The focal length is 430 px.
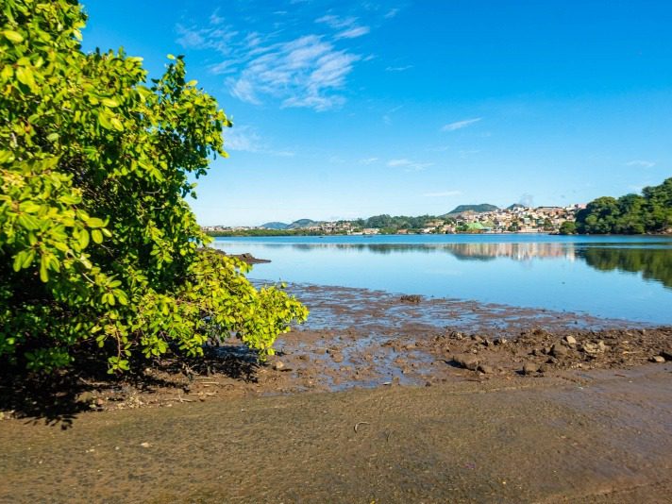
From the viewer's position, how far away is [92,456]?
717cm

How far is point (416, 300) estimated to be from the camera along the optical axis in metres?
26.6

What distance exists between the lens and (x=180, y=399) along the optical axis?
382 inches

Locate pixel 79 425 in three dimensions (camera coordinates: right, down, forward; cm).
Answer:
(-488, 330, 825)

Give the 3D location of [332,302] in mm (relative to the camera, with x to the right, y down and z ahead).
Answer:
(-203, 3197, 27253)

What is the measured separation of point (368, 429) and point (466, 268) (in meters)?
44.0

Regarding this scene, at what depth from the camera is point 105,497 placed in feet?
20.1

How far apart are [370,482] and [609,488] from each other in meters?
3.58

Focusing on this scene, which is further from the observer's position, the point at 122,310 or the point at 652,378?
the point at 652,378

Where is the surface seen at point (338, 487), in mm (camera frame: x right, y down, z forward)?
(37, 3538, 6468)

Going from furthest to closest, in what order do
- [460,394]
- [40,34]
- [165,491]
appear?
1. [460,394]
2. [165,491]
3. [40,34]

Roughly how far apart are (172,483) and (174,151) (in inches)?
227

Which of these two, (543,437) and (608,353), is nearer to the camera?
(543,437)

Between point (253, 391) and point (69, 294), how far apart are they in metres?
5.35

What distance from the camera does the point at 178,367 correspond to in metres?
11.7

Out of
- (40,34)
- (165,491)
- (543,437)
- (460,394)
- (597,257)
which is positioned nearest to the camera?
(40,34)

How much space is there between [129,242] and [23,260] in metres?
4.31

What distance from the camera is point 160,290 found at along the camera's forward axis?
923 cm

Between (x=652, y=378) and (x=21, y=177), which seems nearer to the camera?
(x=21, y=177)

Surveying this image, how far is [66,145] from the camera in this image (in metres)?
6.51

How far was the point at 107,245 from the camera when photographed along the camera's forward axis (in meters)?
8.52

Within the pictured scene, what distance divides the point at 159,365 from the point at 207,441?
15.0ft

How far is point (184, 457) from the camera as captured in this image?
7249 millimetres
